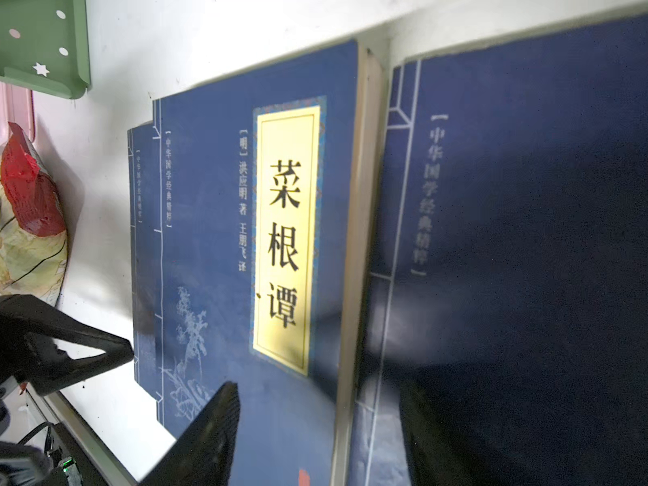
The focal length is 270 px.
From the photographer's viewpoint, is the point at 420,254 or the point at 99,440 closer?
the point at 420,254

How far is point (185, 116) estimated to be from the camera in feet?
0.44

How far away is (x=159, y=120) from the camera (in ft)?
0.49

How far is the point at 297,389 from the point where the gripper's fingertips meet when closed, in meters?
0.02

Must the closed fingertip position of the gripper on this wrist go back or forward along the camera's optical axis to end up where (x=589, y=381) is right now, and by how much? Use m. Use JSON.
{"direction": "back", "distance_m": 0.025}

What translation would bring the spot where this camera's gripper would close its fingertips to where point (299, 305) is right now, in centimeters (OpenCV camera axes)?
(-0.7, -2.6, 1.1)

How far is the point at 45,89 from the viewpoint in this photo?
233 millimetres

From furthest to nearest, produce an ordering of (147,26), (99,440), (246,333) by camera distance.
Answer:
(99,440) → (147,26) → (246,333)

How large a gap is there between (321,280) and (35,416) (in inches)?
26.33

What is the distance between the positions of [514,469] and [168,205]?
0.587 ft

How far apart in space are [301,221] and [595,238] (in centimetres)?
8.2

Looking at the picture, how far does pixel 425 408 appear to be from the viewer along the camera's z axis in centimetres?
8.0

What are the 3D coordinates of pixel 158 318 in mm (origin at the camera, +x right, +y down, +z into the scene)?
(-107, 46, 175)

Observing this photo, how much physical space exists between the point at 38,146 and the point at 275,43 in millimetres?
434

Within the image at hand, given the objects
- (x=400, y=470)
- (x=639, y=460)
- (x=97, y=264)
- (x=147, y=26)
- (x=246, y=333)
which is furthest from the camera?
(x=97, y=264)

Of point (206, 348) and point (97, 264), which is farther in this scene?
point (97, 264)

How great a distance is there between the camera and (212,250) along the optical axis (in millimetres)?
133

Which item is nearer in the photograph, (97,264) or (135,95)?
(135,95)

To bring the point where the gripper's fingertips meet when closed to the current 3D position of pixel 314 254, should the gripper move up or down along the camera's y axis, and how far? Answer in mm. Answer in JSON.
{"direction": "up", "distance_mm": 45}

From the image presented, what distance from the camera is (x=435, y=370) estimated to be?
0.09 m

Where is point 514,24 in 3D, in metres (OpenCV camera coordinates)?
(0.055, -0.060, 0.079)

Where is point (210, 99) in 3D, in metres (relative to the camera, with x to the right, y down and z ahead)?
(-0.051, -0.061, 0.122)

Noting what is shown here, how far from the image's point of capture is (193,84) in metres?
0.16

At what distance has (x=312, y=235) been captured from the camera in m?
0.10

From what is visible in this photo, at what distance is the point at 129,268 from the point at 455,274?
253 millimetres

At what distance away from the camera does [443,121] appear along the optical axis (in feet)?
0.28

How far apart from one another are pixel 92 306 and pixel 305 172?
12.53 inches
